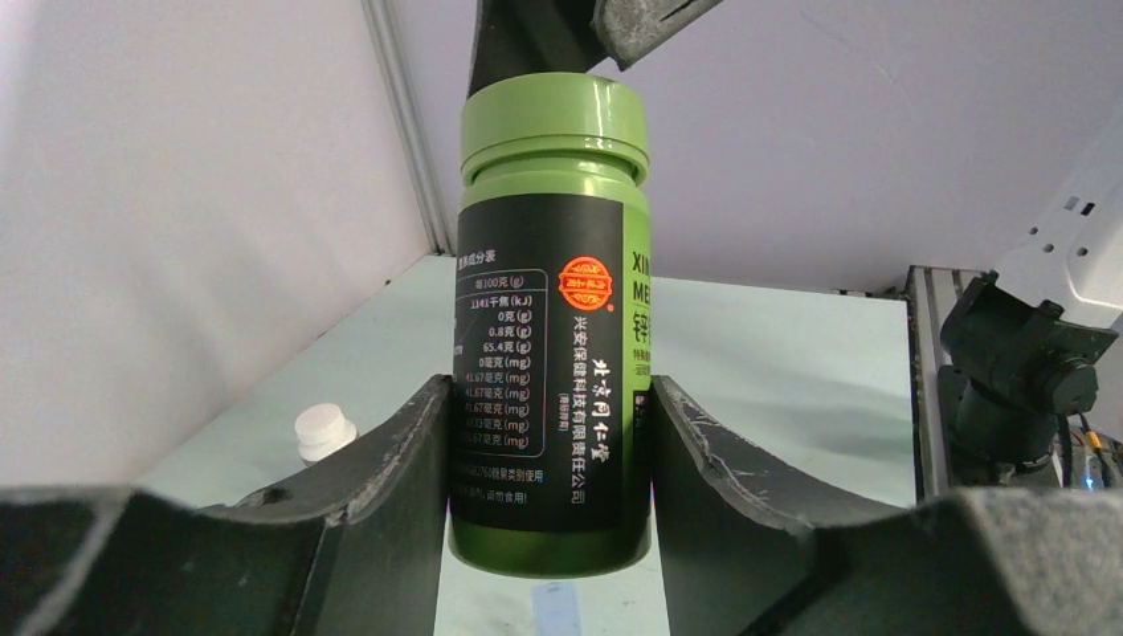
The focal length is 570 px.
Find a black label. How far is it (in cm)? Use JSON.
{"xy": [535, 477], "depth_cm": 12.0}
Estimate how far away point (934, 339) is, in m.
0.601
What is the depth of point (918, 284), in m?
0.694
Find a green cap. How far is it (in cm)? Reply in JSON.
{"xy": [539, 111], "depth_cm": 12.9}
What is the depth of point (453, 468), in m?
0.131
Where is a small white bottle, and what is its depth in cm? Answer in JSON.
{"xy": [325, 431], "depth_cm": 48.0}
